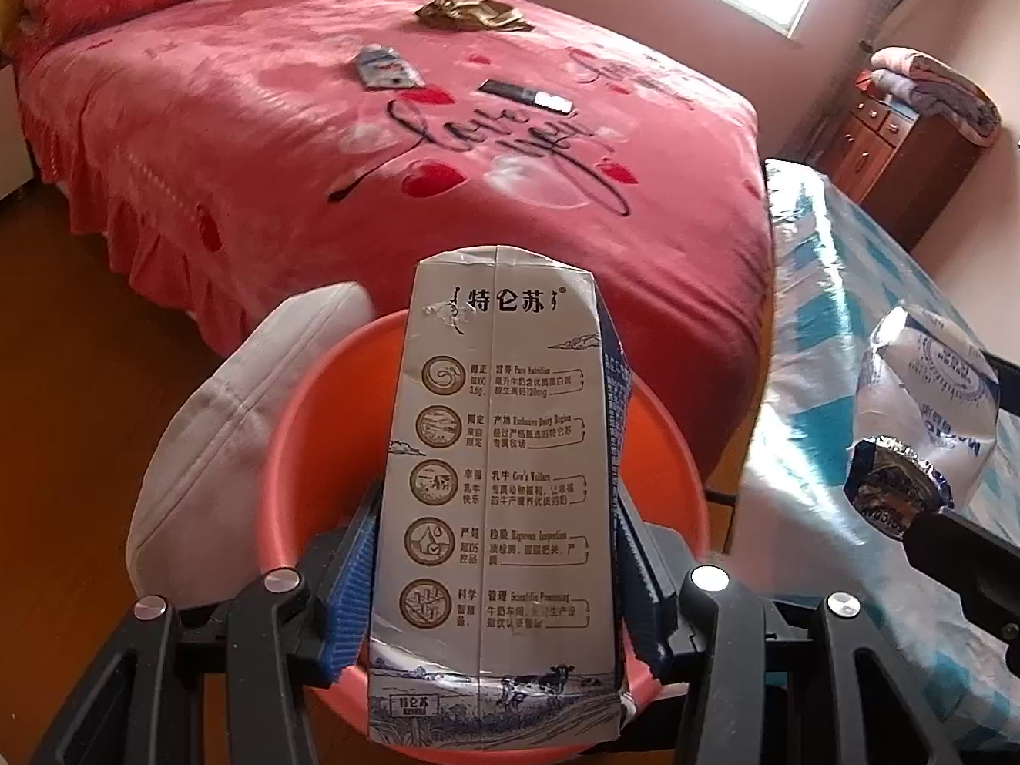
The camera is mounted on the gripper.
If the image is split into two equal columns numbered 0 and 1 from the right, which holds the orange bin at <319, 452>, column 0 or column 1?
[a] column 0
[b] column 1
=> [b] column 1
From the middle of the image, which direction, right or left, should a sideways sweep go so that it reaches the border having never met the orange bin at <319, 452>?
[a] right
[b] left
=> [a] right
